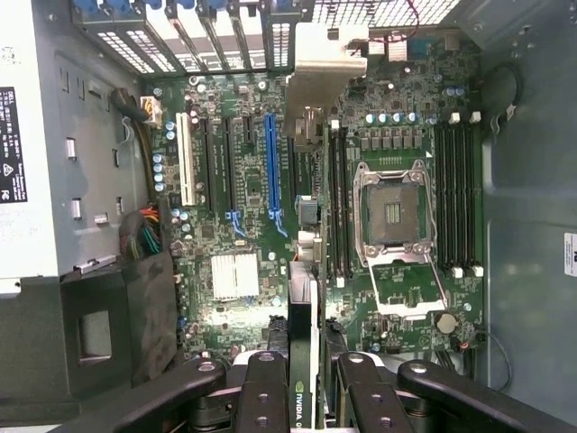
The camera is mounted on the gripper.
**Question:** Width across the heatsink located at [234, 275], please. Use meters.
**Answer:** approximately 0.044 meters

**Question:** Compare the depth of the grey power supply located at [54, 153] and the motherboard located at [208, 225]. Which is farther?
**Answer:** the motherboard

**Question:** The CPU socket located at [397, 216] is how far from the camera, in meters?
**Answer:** approximately 0.349 meters

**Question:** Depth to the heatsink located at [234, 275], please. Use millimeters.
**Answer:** approximately 349 millimeters

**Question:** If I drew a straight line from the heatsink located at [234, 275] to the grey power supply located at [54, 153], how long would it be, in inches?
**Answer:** approximately 7.5 inches

